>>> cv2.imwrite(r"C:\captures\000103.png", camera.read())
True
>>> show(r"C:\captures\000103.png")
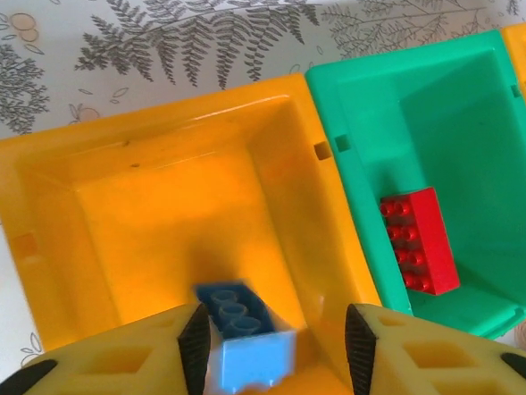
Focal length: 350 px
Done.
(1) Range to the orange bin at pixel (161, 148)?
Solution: 6.2 inches
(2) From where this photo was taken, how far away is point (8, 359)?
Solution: 6.8 inches
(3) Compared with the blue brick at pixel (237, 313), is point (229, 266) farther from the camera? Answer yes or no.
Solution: yes
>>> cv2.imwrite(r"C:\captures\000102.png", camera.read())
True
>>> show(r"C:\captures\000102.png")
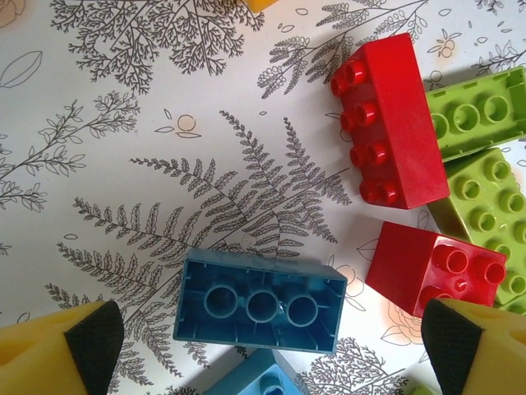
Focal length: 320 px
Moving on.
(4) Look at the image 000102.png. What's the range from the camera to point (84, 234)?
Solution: 5.3 inches
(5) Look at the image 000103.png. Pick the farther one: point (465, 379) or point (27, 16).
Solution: point (27, 16)
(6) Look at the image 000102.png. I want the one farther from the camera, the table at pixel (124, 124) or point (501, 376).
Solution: the table at pixel (124, 124)
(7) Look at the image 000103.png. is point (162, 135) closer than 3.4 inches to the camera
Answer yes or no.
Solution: no
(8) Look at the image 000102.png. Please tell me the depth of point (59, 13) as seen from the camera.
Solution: 5.1 inches
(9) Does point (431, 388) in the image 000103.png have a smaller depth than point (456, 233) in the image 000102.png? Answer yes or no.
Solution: yes
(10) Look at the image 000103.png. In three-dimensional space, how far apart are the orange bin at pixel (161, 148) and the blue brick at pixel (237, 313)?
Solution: 3.2 inches
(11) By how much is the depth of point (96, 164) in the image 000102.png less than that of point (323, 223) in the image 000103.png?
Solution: 0.9 inches
